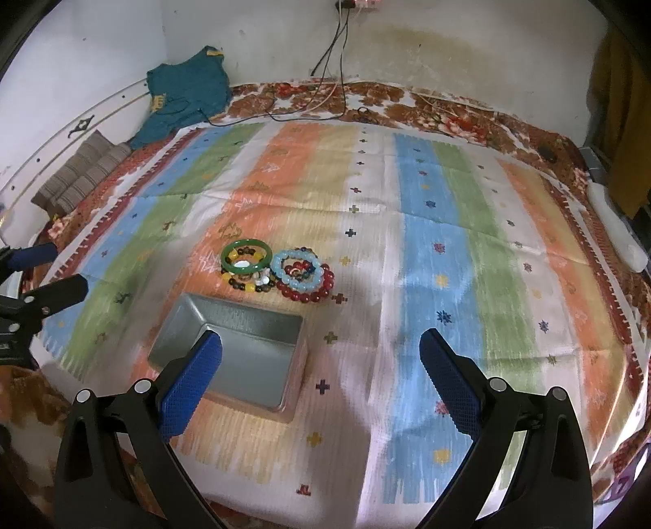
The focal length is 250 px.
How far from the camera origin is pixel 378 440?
189 mm

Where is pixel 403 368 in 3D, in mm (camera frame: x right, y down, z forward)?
(86, 111, 247)

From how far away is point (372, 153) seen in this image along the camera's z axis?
54.1 cm

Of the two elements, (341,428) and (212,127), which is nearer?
(341,428)

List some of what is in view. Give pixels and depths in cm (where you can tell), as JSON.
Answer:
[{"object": "wall", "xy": [265, 36]}, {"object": "tin", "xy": [244, 345], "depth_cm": 26.0}, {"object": "green bangle", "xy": [246, 254]}]

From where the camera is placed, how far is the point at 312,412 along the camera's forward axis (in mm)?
216

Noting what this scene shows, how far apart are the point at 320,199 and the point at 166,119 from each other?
0.78 metres

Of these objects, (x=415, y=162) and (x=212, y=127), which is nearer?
(x=415, y=162)

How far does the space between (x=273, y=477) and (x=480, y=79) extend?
125.5cm

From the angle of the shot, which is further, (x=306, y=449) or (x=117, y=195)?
(x=117, y=195)

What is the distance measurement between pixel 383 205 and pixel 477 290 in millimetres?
210

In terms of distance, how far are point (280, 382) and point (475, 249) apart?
35.0 cm

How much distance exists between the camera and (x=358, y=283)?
0.32 meters

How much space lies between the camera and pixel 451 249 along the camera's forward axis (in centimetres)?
35.7

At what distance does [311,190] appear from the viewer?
0.44 m

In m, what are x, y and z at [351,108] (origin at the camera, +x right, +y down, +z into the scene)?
(0.091, -0.531, 0.725)

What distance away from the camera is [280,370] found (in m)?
0.24

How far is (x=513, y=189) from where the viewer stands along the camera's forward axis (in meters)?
0.49
